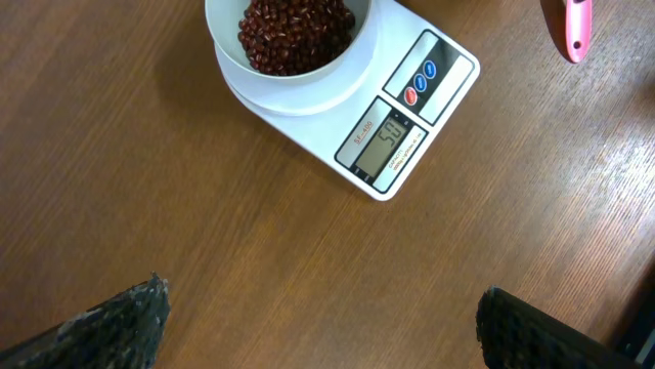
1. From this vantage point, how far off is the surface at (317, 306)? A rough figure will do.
Roughly 30 cm.
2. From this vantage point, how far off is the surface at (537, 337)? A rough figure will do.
Roughly 7 cm.
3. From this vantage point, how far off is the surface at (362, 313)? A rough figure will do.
Roughly 30 cm.
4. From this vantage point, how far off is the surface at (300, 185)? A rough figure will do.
Roughly 31 cm.
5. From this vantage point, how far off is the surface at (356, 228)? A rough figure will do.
Roughly 30 cm.
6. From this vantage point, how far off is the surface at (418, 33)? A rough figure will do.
Roughly 29 cm.
